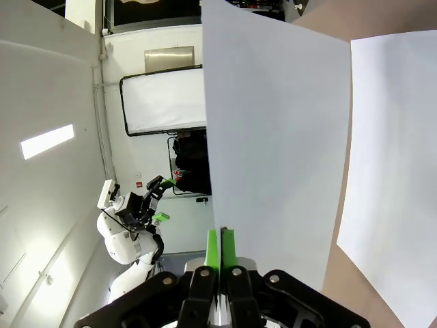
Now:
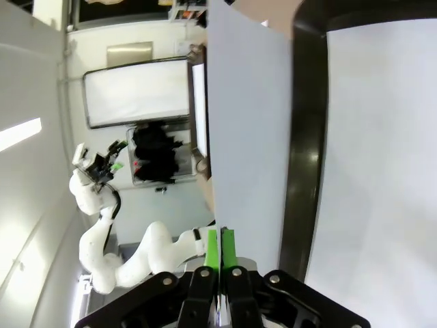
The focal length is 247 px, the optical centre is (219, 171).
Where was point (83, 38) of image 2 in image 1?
[120, 42]
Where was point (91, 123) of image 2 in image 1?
[130, 130]
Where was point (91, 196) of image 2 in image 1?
[124, 244]
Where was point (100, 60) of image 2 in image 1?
[138, 65]
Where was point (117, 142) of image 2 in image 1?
[159, 180]
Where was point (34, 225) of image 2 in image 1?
[64, 236]
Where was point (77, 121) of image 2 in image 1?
[115, 127]
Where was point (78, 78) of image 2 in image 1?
[115, 83]
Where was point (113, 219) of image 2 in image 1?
[152, 264]
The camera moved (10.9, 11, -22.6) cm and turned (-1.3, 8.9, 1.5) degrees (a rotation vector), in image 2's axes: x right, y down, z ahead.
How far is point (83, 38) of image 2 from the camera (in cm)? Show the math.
Same point in image 1: (120, 42)
Lens distortion: too large to triangulate
Estimated depth ≈ 348.6 cm
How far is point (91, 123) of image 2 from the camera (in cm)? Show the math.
Same point in image 1: (130, 130)
Lens distortion: too large to triangulate
Estimated depth ≈ 395.2 cm
